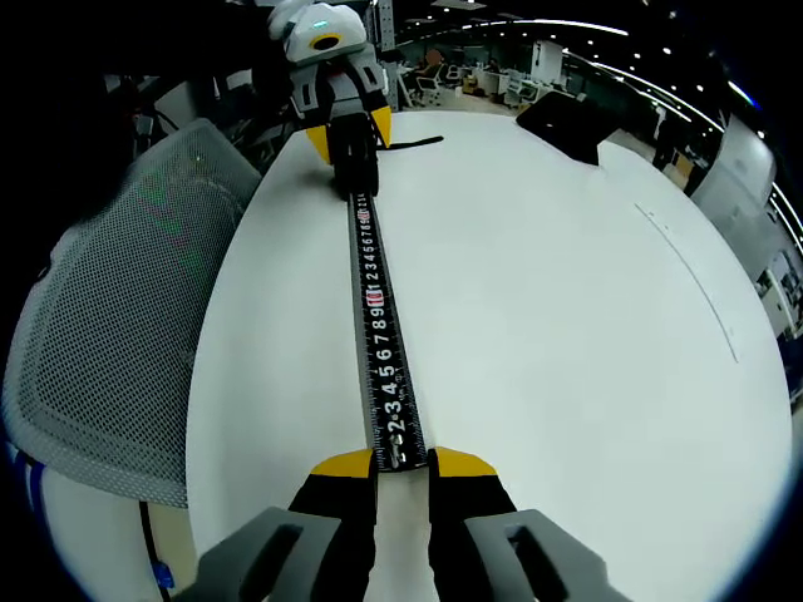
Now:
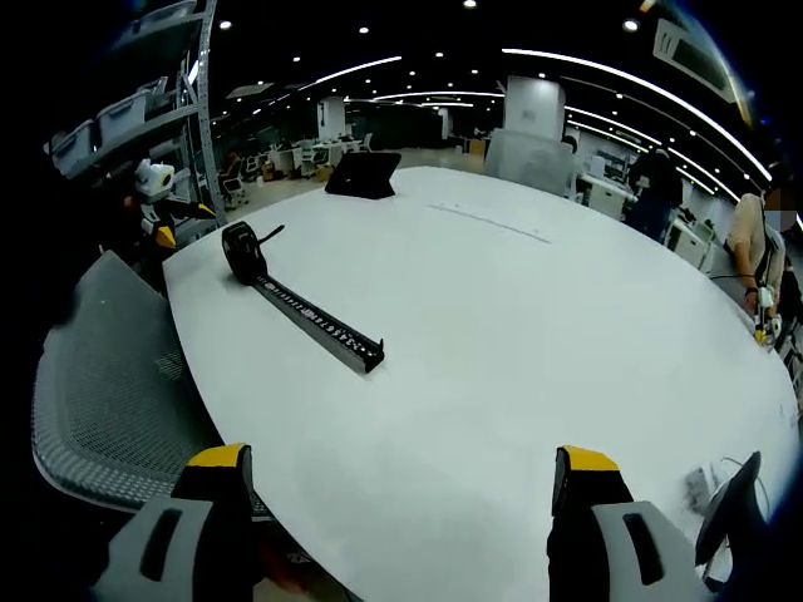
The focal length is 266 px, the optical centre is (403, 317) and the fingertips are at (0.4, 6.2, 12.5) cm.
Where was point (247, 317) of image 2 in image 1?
[320, 241]
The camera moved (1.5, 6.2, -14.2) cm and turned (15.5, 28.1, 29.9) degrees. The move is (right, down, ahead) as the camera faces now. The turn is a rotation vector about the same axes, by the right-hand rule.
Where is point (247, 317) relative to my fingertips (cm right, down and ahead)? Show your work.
In image 1: (320, 241)
Lens distortion: large, but it mostly cancels out here
Corrected for the turn = (320, 241) rotated by (-15.5, -28.1, -29.9) degrees = (123, 411)
Parallax in x = 123 - 247 = -124 px
Pixels from centre = 123 - 403 = -280 px
Depth = (focal length * move right - pixels from centre * move ahead) / parallax = (266 * 1.5 - (-280) * (-14.2)) / (-124) = (399 - 3976) / (-124) = -3577 / (-124) = 28.8 cm
Right of the camera ≈ -19.2 cm
Down from the camera ≈ 0.1 cm
Offset = (right, down, depth) - fingertips = (-19.2, 0.1, 28.8) - (0.4, 6.2, 12.5) = (-19.6, -6.1, 16.3) cm
Between the fingers? no
